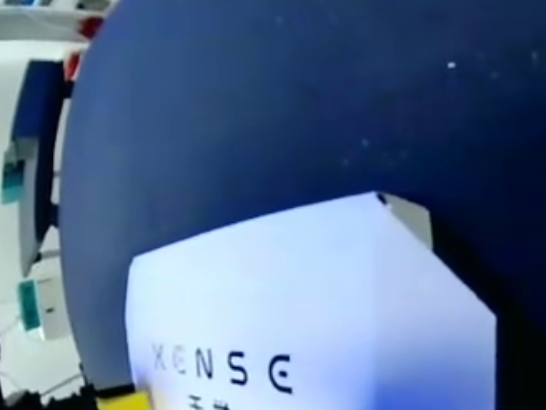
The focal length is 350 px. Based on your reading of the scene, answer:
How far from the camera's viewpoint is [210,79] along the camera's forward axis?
256 mm

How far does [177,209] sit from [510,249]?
23.3cm

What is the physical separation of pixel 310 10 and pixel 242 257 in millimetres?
151

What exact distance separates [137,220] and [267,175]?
18.5cm

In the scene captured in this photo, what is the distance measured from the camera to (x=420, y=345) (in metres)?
0.097

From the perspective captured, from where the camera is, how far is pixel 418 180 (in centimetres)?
14.0

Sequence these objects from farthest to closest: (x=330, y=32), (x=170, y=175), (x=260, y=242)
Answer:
(x=170, y=175), (x=330, y=32), (x=260, y=242)

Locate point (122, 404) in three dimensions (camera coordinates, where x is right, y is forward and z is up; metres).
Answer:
(-0.119, 0.205, -0.124)

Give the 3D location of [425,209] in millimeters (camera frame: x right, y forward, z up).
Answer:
(62, 134, 0)

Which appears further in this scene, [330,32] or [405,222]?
[330,32]

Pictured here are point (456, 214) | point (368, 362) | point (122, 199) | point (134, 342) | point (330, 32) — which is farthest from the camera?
point (122, 199)

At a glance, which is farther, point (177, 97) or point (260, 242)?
point (177, 97)

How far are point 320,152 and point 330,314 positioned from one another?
8.8 cm

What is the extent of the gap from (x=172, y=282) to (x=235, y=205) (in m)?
0.061

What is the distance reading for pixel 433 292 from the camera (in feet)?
0.325

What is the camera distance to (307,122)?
0.608 ft

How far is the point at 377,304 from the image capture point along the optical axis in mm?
108

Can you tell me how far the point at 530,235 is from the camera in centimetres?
10.5

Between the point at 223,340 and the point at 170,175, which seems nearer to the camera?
the point at 223,340

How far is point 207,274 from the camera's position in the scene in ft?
0.593

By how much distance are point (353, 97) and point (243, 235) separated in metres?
0.084

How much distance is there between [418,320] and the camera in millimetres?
99

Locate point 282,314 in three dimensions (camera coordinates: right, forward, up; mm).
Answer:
(3, 137, -44)
